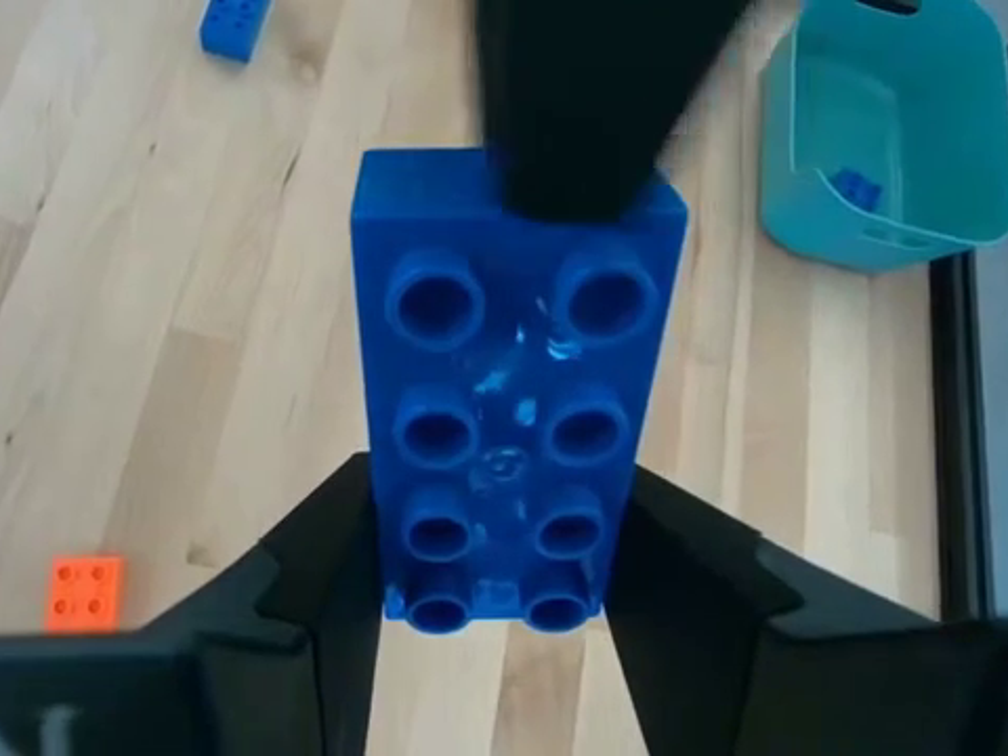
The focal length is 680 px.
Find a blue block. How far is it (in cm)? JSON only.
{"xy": [513, 305], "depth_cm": 6.9}
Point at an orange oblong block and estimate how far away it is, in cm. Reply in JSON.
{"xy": [89, 576], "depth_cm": 34.8}
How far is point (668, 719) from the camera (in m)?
0.077
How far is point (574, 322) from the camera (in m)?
0.069
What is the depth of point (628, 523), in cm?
8.7
